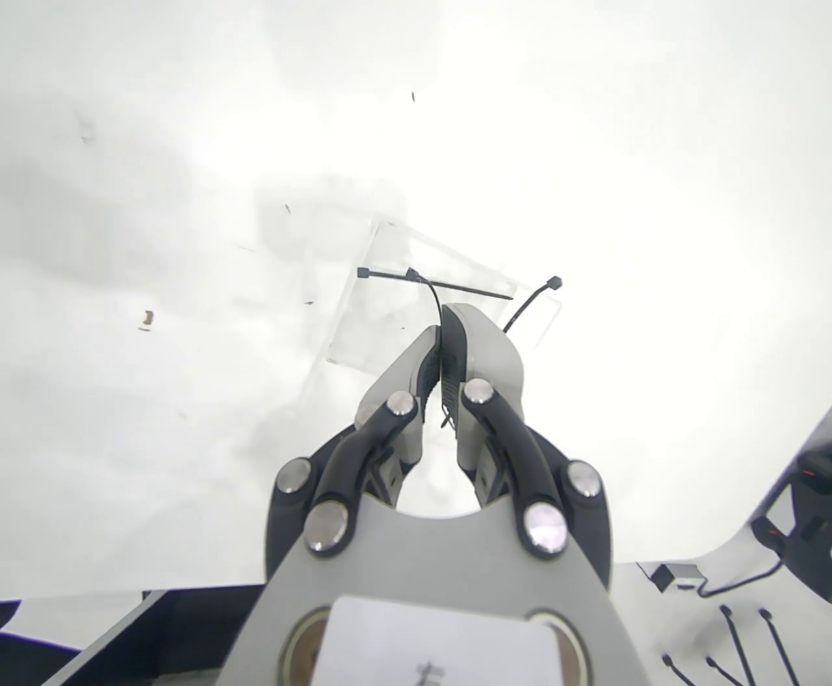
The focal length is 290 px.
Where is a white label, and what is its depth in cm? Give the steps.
Location: (374, 642)
Endpoints: (323, 640), (556, 640)
Size in pixels = 556 − 323 = 233 px
Real size ≈ 3.7 cm
Distance = focal length × real size ÷ size in pixels = 290 × 3.7 ÷ 233 = 4.6 cm
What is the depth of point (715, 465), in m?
0.261
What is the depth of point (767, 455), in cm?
26.8
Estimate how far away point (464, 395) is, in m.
0.082
